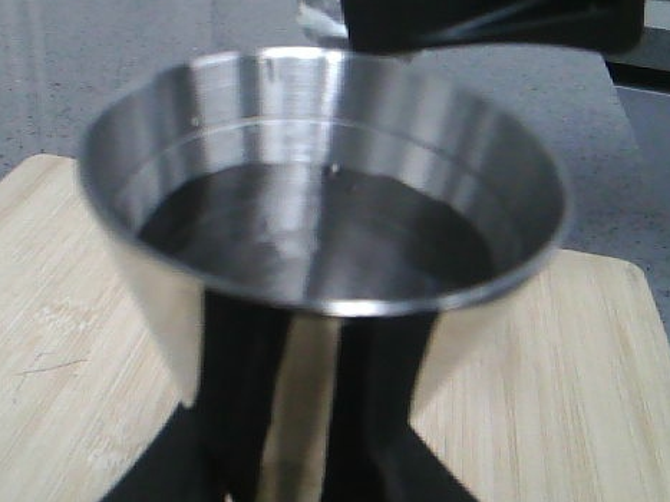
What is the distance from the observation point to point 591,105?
1.656ft

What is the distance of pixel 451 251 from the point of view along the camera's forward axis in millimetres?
97

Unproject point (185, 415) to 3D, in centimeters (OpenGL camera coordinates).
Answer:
(-1.9, -2.0, -8.8)

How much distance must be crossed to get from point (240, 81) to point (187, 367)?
4.3cm

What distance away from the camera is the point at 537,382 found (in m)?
0.242

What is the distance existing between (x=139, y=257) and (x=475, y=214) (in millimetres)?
51

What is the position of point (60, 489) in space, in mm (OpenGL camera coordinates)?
(-72, -63, -186)

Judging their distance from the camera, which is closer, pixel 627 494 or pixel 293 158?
pixel 293 158

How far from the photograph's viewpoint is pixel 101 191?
0.075 metres

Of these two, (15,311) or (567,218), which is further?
(15,311)

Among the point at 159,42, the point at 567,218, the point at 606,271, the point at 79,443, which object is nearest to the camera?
the point at 567,218

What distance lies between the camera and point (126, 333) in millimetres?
236

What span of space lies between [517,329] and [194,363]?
21.1 cm

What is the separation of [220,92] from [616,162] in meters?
0.384

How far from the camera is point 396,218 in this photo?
103mm

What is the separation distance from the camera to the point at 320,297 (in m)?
0.095

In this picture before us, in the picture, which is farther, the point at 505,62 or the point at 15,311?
the point at 505,62

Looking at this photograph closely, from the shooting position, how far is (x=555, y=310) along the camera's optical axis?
0.276 m

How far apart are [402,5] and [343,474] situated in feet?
0.428

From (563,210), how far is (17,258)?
23.1 centimetres

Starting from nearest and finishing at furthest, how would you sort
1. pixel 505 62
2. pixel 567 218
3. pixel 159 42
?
pixel 567 218
pixel 159 42
pixel 505 62

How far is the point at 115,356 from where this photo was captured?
22.7cm

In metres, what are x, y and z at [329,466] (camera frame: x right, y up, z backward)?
(-0.001, -0.024, -0.079)
